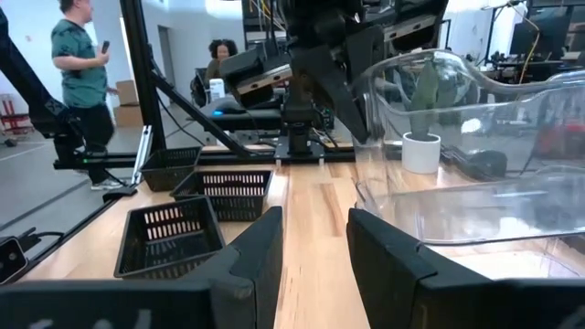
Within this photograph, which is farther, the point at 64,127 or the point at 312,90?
the point at 64,127

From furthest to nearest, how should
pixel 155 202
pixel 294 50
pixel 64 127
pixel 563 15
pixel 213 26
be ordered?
pixel 213 26
pixel 563 15
pixel 64 127
pixel 155 202
pixel 294 50

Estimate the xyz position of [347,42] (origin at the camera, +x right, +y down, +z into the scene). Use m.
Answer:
(0.043, -0.093, 0.222)

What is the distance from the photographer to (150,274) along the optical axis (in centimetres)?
29.9

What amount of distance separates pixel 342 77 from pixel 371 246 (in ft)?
0.556

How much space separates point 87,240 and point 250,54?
0.405 m

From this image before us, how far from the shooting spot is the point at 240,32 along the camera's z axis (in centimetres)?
444.6

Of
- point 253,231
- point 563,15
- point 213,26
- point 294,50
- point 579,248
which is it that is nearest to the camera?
point 253,231

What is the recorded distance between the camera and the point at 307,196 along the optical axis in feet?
1.869

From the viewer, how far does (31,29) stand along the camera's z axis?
11.339 ft

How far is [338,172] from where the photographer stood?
0.683m

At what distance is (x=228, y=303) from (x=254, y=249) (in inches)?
1.19

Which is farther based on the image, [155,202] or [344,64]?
[155,202]

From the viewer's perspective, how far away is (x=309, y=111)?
710 mm

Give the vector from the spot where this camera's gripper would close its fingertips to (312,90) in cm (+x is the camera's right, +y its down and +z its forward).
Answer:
(0.7, -8.0, 13.6)

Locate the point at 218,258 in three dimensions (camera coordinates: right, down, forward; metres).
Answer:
(-0.016, 0.021, 0.067)

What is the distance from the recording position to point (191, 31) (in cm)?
439.9

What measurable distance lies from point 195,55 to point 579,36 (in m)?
4.895

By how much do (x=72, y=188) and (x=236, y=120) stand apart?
2.167 m

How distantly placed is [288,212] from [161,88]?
1.446 ft

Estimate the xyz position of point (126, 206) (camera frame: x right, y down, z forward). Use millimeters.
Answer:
(-306, 77, 548)

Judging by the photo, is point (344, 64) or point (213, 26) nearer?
point (344, 64)

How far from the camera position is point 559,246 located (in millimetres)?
403

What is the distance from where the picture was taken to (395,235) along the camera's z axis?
0.262ft

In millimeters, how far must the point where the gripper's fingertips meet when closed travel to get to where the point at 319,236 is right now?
350

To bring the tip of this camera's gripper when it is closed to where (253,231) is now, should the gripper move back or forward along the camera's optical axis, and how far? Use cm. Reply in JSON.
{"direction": "back", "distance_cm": 2.7}

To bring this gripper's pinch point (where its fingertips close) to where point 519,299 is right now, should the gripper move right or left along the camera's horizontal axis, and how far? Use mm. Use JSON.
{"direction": "right", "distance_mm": 19}
